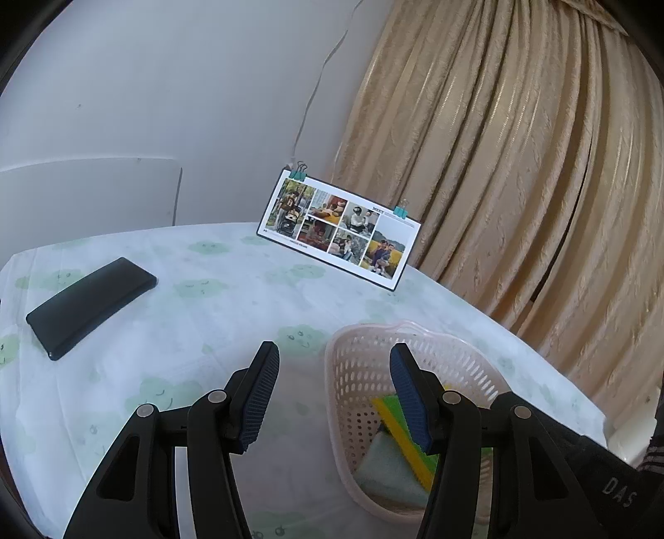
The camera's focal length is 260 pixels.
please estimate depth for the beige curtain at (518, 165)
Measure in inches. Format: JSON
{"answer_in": 27.0}
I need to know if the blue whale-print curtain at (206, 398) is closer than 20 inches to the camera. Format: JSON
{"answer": null}
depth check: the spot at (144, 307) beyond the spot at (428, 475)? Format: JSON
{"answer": true}
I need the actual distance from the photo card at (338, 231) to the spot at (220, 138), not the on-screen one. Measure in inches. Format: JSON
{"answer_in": 24.7}
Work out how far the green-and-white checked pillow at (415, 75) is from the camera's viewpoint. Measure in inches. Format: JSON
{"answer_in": null}
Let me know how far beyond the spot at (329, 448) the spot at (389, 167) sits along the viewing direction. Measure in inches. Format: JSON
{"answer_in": 31.5}
